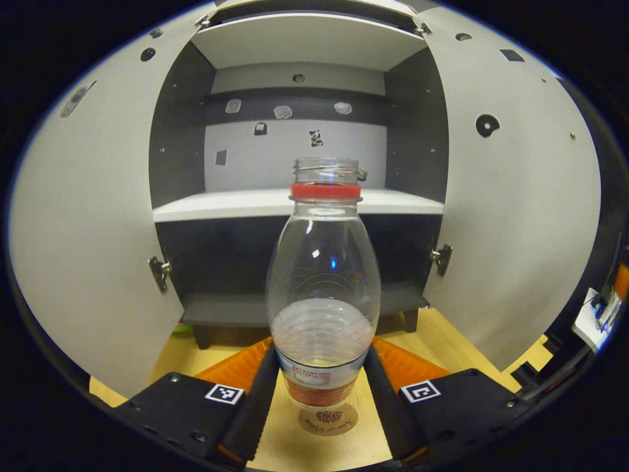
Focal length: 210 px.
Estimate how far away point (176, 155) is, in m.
0.29
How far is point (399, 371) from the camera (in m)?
0.09
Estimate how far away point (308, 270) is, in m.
0.08
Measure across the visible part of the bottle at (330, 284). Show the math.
True span ≈ 5.3 cm
Opposite edges: (266, 284), (379, 284)
Apparent span = 379 - 266 = 113 px
